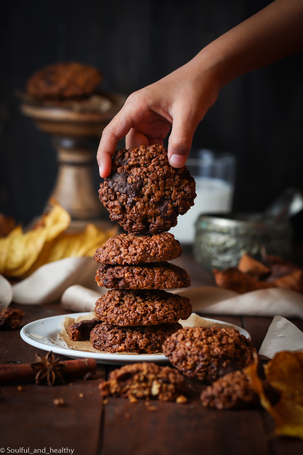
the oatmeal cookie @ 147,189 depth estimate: 53.6 centimeters.
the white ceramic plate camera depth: 53.4 centimeters.
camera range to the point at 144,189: 53.7 centimeters.
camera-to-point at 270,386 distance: 47.0 centimeters.
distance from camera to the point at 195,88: 55.2 centimeters.
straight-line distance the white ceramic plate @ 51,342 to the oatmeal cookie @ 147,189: 14.2 centimeters.
